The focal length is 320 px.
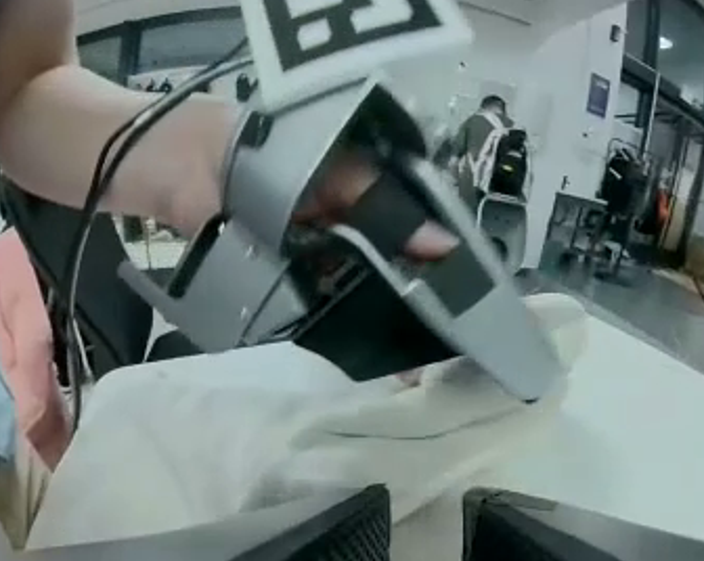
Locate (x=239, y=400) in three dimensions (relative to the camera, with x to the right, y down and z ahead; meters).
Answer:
(-0.100, 0.100, 0.262)

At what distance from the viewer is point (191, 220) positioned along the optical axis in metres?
0.150

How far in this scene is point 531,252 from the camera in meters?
2.616

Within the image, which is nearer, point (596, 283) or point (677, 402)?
point (677, 402)

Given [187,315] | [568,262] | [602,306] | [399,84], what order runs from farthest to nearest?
1. [568,262]
2. [602,306]
3. [187,315]
4. [399,84]

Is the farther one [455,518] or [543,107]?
[543,107]

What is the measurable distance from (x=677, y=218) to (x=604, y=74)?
99.93 inches

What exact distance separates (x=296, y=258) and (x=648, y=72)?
16.735 ft

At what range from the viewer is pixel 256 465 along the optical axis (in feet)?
0.642

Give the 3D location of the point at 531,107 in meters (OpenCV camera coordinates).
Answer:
(1.593, -1.723, 2.585)

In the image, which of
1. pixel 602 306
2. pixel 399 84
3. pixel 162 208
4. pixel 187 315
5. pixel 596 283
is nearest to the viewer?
pixel 399 84

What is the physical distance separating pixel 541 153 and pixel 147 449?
345.7 cm

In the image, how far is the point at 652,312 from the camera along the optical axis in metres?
1.741

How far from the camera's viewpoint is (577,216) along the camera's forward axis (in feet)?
9.460

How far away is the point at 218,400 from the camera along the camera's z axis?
0.858 ft

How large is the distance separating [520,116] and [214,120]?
329.7 centimetres

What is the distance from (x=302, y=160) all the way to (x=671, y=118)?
5.468m

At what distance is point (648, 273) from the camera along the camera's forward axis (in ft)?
9.855

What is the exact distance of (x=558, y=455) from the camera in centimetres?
18.4

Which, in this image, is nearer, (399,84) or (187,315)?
(399,84)

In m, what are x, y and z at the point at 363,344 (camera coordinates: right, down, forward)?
(0.005, 0.031, 0.151)

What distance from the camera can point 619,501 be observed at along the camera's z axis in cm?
13.3

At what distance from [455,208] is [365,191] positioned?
0.111ft
